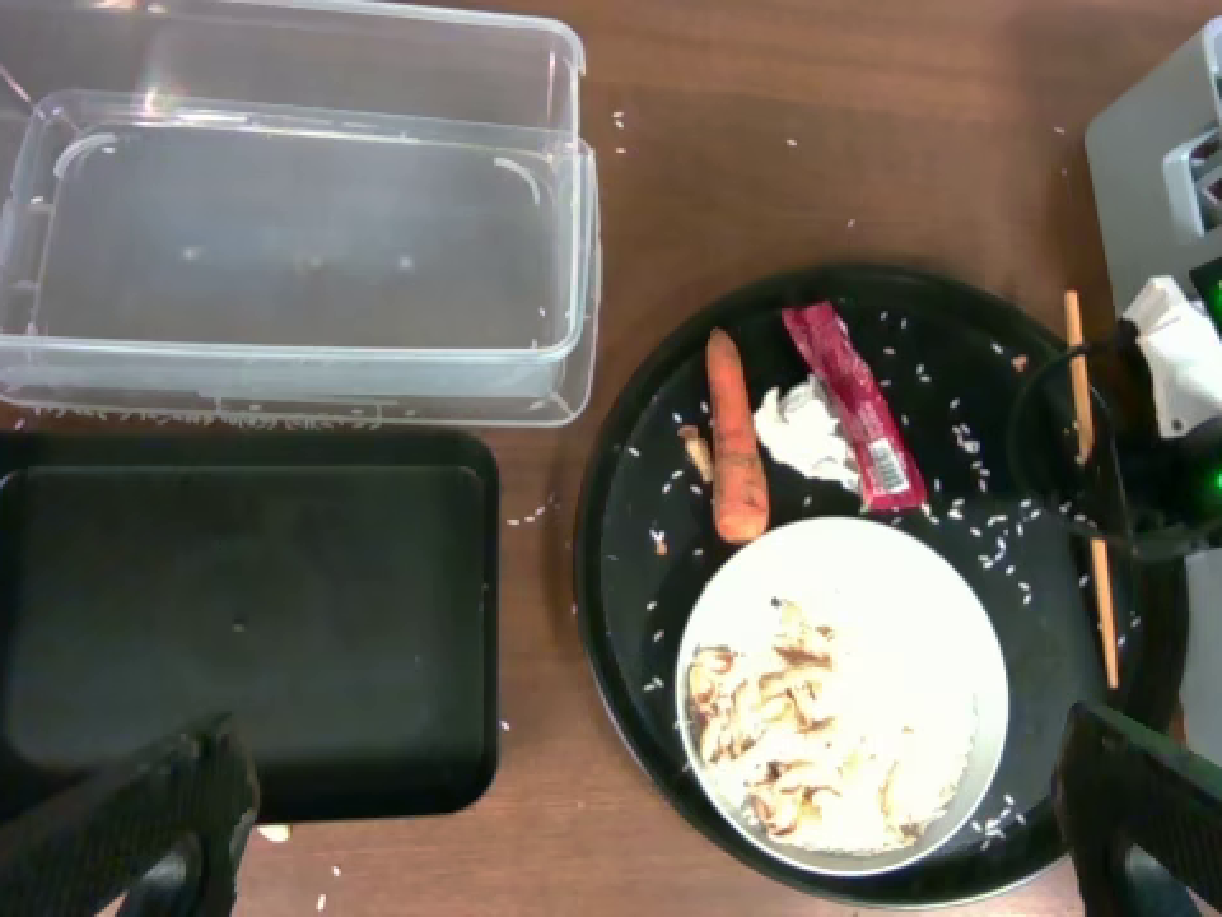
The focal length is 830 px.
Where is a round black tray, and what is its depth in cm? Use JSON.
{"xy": [940, 332], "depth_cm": 52.5}
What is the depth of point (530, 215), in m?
0.50
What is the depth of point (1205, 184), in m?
0.50
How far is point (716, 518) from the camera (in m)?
0.46
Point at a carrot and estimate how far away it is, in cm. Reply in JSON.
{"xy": [742, 475], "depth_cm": 45.6}
